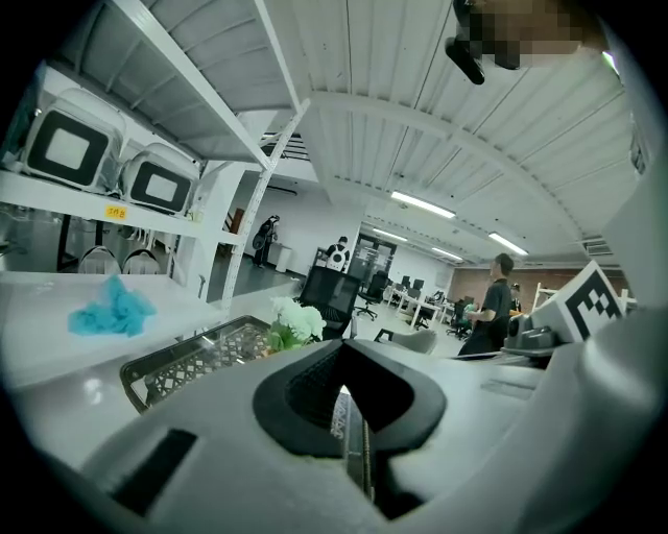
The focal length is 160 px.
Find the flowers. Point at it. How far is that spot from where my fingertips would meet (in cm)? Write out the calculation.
Where the fingertips would meet: at (349, 337), depth ≈ 11.0 cm
Flowers: at (297, 320), depth ≈ 33.7 cm
Ahead = object depth - fingertip depth = 33.7 - 11.0 = 22.7 cm
Right of the fingertips ≈ -10.0 cm
Down from the fingertips ≈ 7.2 cm
Straight-line distance = √(ahead² + right² + down²) = √(22.7² + (-10.0)² + 7.2²) = 25.8 cm
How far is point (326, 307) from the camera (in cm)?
135.6
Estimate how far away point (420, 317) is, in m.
3.905
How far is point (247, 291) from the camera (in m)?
2.010
